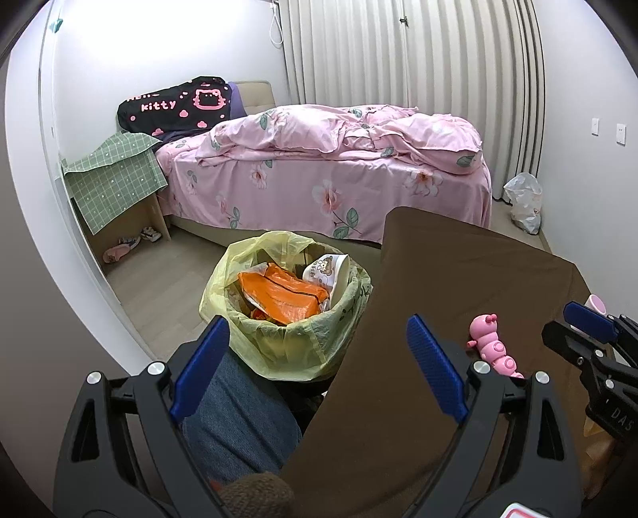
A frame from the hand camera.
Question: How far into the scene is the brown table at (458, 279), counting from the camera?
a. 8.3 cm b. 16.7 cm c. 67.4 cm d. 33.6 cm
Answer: d. 33.6 cm

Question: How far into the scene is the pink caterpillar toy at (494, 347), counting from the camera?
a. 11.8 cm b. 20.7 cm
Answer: b. 20.7 cm

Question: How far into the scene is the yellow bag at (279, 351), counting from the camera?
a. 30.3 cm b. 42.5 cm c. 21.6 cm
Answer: a. 30.3 cm

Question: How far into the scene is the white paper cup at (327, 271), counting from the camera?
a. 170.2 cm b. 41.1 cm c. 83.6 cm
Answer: b. 41.1 cm

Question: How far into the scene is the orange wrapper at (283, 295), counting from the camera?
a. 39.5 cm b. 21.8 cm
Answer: a. 39.5 cm

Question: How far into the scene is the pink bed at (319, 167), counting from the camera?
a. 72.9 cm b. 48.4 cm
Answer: a. 72.9 cm

